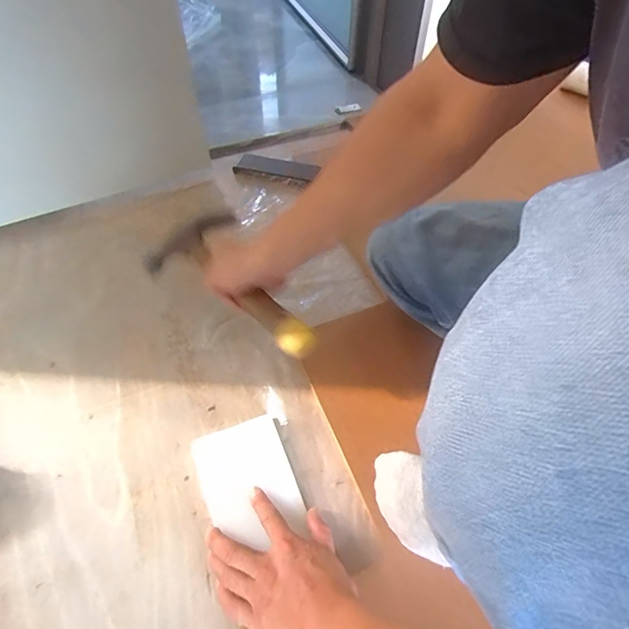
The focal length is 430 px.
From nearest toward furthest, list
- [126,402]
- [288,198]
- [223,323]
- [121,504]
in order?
[121,504]
[126,402]
[223,323]
[288,198]

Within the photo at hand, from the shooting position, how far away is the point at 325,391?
57.8 centimetres

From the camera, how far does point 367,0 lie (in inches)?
39.62

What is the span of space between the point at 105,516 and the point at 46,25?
53.8 cm

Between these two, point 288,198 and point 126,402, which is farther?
point 288,198

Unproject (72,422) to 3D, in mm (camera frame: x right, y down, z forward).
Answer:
(-321, 143, 566)

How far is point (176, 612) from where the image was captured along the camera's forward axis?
439mm

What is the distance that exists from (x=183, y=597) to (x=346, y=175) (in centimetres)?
46.3

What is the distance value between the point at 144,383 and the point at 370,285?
0.385m

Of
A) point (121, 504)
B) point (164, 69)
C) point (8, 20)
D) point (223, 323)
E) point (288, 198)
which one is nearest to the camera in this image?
point (8, 20)

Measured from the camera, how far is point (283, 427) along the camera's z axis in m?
0.558

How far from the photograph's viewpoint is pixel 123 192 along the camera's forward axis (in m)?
0.821

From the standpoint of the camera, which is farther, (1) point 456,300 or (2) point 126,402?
(2) point 126,402

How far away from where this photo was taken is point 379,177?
0.401 meters

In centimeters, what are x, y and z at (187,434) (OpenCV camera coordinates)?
(-16.5, 15.6, 55.5)

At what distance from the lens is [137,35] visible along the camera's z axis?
62.9 centimetres

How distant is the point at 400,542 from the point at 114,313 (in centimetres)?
52.3

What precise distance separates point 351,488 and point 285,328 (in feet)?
0.696

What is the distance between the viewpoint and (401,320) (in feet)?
2.104

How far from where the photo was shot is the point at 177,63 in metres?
0.752

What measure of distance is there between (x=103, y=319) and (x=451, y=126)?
566mm

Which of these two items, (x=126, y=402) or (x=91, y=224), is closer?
(x=126, y=402)

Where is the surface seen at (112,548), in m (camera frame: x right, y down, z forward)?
(-0.226, 0.262, 0.479)
